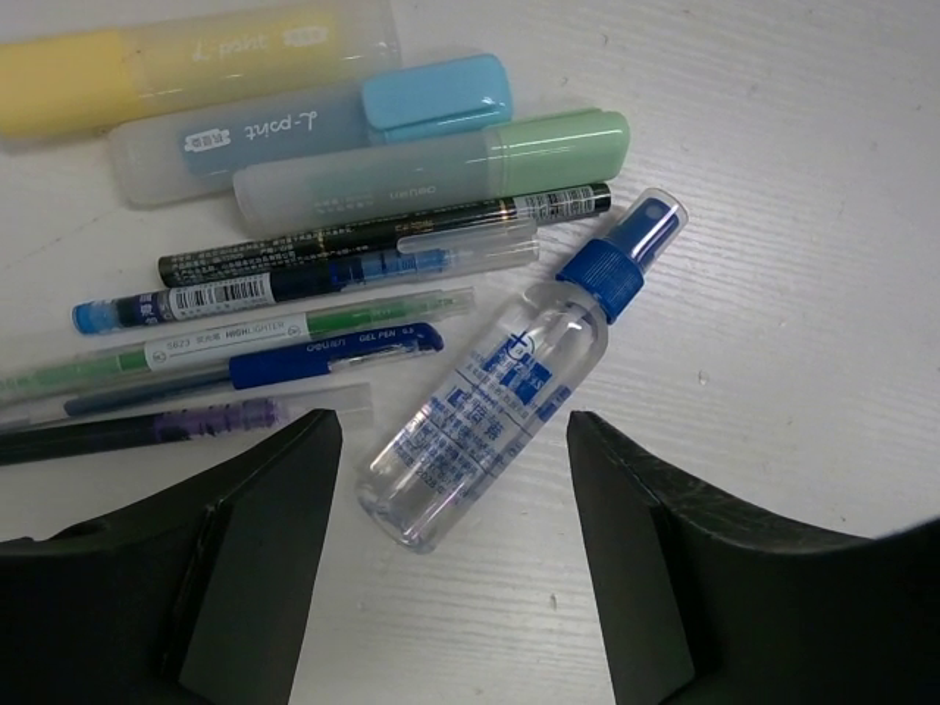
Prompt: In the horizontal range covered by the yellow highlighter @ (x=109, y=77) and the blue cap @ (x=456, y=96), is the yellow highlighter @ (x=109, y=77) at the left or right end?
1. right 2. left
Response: 2

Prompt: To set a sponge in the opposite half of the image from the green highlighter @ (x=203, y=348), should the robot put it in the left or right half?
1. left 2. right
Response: 2

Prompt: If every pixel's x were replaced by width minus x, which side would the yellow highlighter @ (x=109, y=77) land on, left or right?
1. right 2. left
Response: 1

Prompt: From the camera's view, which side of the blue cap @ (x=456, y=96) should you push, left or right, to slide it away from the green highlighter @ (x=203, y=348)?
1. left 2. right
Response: 1

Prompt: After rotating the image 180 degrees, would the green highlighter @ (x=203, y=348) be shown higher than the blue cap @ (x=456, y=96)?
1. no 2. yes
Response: 2

